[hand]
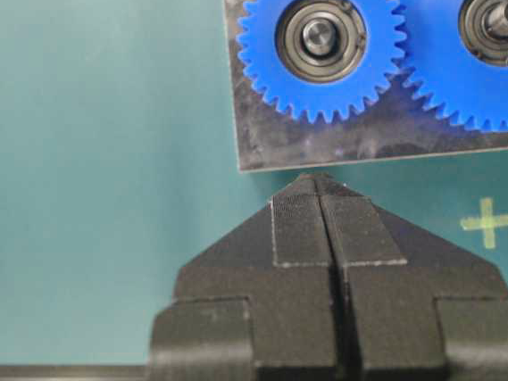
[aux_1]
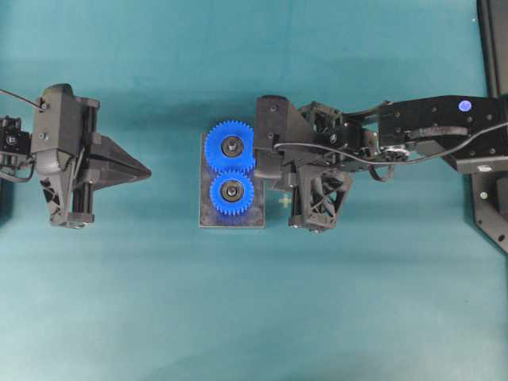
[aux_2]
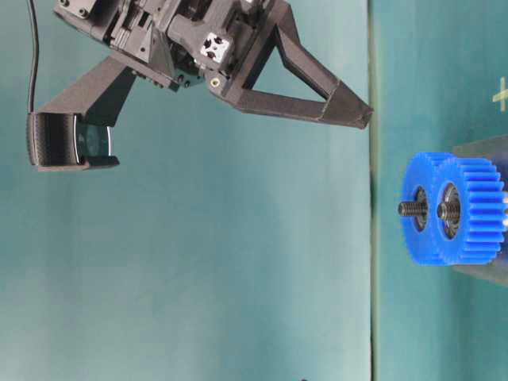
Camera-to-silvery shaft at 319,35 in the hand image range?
The silvery shaft at 319,35 in the hand image sits 0.207 m from the camera.
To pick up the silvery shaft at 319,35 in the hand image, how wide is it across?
The real-world width of the silvery shaft at 319,35 in the hand image is close to 0.012 m.
